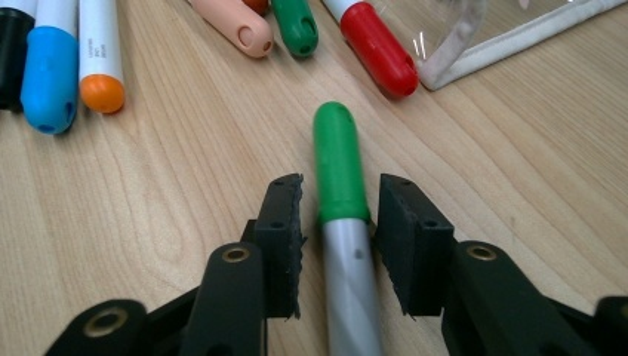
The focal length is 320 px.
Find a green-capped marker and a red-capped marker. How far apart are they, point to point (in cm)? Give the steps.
Green-capped marker: at (295, 17), depth ≈ 13.8 cm
Red-capped marker: at (384, 57), depth ≈ 13.3 cm
Difference in the image plane ≈ 4.2 cm
Depth difference = 13.8 - 13.3 = 0.5 cm
Total distance = sqrt(difference in the image plane^2 + depth difference^2) = sqrt(4.2^2 + 0.5^2) = 4.2 cm
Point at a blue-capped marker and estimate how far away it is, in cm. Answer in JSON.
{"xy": [51, 70], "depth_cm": 12.2}
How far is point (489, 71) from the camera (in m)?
0.145
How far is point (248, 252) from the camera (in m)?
0.067
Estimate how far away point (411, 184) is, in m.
0.087
